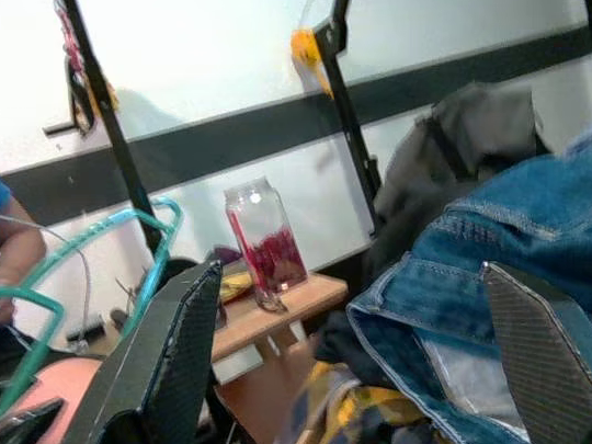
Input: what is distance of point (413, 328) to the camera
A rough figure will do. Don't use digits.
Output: two hundred eighty-one millimetres
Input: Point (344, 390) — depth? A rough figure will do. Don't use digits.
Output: three hundred seventeen millimetres
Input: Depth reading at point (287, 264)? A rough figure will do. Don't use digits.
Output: one thousand thirty-five millimetres
